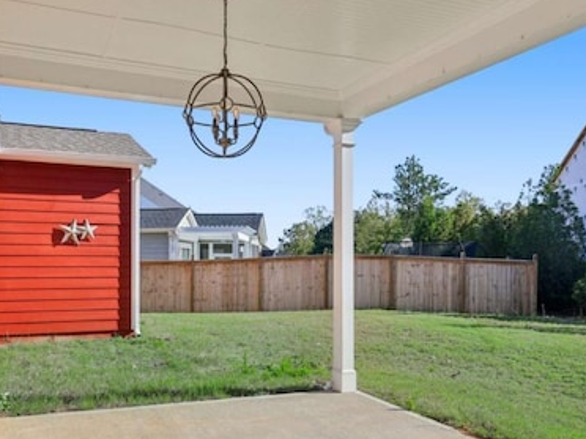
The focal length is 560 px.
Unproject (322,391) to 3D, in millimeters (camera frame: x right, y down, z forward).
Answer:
(250, 1535, 4991)

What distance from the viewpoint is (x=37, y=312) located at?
7056 millimetres

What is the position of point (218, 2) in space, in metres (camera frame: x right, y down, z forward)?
(-0.42, -1.19, 3.13)

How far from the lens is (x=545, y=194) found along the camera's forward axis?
581 inches

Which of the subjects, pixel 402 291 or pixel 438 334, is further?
pixel 402 291

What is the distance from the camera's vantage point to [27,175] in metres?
7.07

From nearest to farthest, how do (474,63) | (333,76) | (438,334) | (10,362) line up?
(474,63), (333,76), (10,362), (438,334)

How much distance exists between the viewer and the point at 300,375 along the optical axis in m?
5.50

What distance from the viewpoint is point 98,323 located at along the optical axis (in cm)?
748

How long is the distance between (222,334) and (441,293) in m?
6.28

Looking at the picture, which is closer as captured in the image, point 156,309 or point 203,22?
point 203,22

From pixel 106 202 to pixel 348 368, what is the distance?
4.40 metres

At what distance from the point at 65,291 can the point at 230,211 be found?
842 inches

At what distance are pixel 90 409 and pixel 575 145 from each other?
56.6 feet

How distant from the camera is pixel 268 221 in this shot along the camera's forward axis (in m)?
30.5

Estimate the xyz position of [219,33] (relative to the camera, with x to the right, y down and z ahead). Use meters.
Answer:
(-0.47, -1.16, 3.55)

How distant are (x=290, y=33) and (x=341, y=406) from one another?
2.81 metres

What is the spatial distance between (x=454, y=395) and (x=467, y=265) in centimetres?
848

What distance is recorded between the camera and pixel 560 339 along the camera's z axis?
27.4ft

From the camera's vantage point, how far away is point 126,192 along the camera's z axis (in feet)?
25.7

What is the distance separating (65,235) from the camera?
7.28 meters

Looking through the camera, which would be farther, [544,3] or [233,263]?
[233,263]

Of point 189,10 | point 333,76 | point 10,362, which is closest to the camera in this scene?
point 189,10
